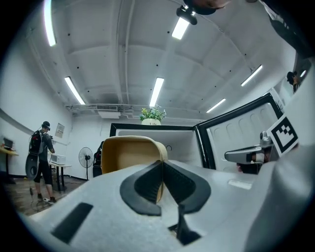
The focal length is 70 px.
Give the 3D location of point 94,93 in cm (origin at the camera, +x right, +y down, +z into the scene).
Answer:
(-267.3, -132.8, 239.1)

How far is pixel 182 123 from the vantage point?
4.083m

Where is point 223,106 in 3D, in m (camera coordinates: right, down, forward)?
(4.122, -1.204, 3.755)

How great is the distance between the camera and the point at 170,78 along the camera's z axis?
255.2cm

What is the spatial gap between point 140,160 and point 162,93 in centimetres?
339.5

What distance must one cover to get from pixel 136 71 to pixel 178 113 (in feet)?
9.579

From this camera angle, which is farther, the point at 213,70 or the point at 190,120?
the point at 190,120

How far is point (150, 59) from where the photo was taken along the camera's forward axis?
182.0 cm

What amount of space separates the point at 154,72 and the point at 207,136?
2.733 metres

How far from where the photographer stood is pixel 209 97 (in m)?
3.532

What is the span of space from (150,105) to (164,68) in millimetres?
1393

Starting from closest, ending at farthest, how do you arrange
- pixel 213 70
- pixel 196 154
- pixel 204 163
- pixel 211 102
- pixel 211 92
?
pixel 204 163, pixel 196 154, pixel 213 70, pixel 211 92, pixel 211 102

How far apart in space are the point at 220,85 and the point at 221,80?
1.027 feet

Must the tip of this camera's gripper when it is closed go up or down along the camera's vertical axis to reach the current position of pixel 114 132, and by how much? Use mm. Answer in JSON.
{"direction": "up", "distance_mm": 30}

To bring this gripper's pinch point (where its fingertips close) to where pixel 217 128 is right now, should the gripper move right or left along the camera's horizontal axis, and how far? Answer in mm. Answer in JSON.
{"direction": "right", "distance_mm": 259}

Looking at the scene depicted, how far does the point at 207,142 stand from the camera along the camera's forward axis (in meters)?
0.296

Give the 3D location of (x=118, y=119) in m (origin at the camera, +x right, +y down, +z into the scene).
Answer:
(-2.007, -0.304, 3.416)

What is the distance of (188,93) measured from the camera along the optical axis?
332.2 centimetres

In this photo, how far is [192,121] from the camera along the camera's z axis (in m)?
4.158

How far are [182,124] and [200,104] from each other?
5.758 feet

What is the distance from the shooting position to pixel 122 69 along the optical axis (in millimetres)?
1868

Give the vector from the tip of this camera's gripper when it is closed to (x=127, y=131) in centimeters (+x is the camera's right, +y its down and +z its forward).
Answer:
(-12.3, -3.3, 14.8)

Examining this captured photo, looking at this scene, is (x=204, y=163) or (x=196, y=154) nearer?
(x=204, y=163)

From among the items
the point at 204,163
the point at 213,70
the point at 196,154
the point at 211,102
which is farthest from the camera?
the point at 211,102

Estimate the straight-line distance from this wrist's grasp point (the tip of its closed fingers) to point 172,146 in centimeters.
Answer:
42.6

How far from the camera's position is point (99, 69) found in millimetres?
1625

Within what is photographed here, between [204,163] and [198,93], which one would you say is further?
[198,93]
